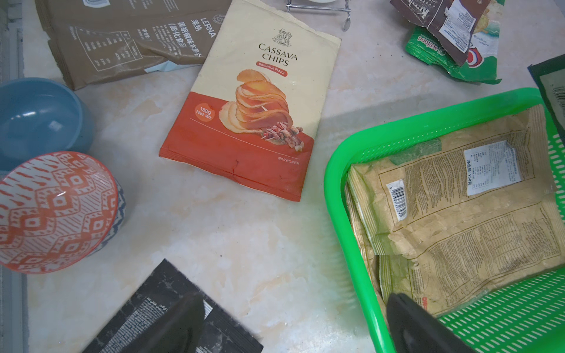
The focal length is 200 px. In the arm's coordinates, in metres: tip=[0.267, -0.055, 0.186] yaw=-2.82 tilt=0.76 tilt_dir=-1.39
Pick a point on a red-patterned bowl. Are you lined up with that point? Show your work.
Red-patterned bowl: pixel (59, 191)
Where the gripper would land if lowered straight down: (271, 266)
Gap right in the picture ≈ -0.225 m
Gap up in the picture ≈ 0.076 m
Picture right, in the arm's axes = (cos(yaw), sin(yaw)) = (cos(-2.82), sin(-2.82)) = (-0.949, -0.316)
Picture up, in the arm's axes = (-sin(yaw), cos(yaw)) = (0.316, -0.949)
Move = gap right × picture right + gap up × picture up = -0.225 × (-0.949, -0.316) + 0.076 × (0.316, -0.949) = (0.238, -0.001) m
Goal = tip + move = (0.267, -0.055) + (0.238, -0.001) = (0.505, -0.056) m
Distance to move = √(0.238² + (-0.001)²) = 0.238 m
Lined up (within 0.02 m)? 0.238 ≥ 0.02, so no
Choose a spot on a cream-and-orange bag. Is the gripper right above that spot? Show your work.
Cream-and-orange bag: pixel (244, 129)
Where the gripper would land if lowered straight down: (271, 266)
Gap right in the picture ≈ -0.043 m
Gap up in the picture ≈ 0.172 m
Picture right, in the arm's axes = (cos(yaw), sin(yaw)) = (cos(-2.82), sin(-2.82)) = (-0.949, -0.316)
Picture up, in the arm's axes = (-sin(yaw), cos(yaw)) = (0.316, -0.949)
Move = gap right × picture right + gap up × picture up = -0.043 × (-0.949, -0.316) + 0.172 × (0.316, -0.949) = (0.095, -0.150) m
Goal = tip + move = (0.267, -0.055) + (0.095, -0.150) = (0.362, -0.205) m
Distance to move = √(0.095² + (-0.150)²) = 0.178 m
Lined up (within 0.02 m)? 0.178 ≥ 0.02, so no
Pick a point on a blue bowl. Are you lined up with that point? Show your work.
Blue bowl: pixel (57, 125)
Where the gripper would land if lowered straight down: (271, 266)
Gap right in the picture ≈ -0.282 m
Gap up in the picture ≈ 0.167 m
Picture right, in the arm's axes = (cos(yaw), sin(yaw)) = (cos(-2.82), sin(-2.82)) = (-0.949, -0.316)
Picture up, in the arm's axes = (-sin(yaw), cos(yaw)) = (0.316, -0.949)
Move = gap right × picture right + gap up × picture up = -0.282 × (-0.949, -0.316) + 0.167 × (0.316, -0.949) = (0.320, -0.069) m
Goal = tip + move = (0.267, -0.055) + (0.320, -0.069) = (0.587, -0.124) m
Distance to move = √(0.320² + (-0.069)²) = 0.327 m
Lined up (within 0.02 m)? 0.327 ≥ 0.02, so no
